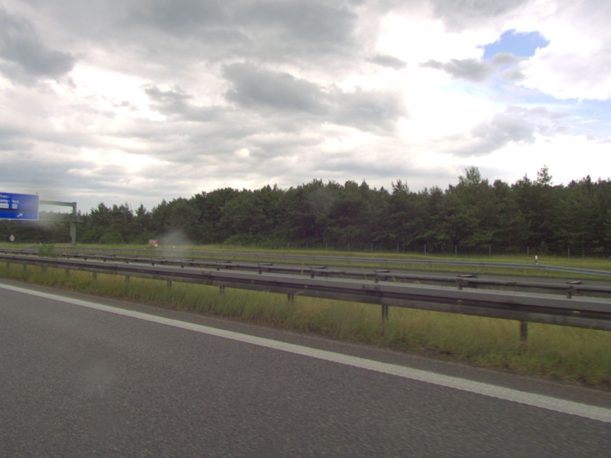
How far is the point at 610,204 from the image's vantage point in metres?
47.2

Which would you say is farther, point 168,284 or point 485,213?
point 485,213

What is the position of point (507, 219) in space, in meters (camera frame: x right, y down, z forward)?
(23.47, -1.06, 54.45)

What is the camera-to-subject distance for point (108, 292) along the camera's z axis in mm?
11328

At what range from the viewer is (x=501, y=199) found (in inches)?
2482

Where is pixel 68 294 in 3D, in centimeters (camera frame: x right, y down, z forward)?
(-606, 163, 1177)

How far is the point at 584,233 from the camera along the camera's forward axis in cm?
4551

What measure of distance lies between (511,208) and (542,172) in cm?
641

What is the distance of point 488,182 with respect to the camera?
217 feet

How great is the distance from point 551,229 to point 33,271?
48294 millimetres

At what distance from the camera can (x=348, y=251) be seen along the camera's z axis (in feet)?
193

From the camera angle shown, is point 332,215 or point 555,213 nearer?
point 555,213

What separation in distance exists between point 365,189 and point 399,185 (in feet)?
62.5

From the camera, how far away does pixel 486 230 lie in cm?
5405

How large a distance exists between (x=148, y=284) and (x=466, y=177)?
215ft

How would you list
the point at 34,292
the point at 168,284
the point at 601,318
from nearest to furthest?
the point at 601,318, the point at 168,284, the point at 34,292

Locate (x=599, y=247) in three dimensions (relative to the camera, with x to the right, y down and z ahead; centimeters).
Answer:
(2721, 168, 4349)

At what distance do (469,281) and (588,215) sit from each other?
44.2m

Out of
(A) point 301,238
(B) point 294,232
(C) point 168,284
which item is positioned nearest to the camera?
(C) point 168,284

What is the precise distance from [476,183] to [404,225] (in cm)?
1292

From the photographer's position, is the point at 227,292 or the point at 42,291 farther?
the point at 42,291

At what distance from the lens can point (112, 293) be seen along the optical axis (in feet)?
36.2

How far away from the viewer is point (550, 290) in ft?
28.8
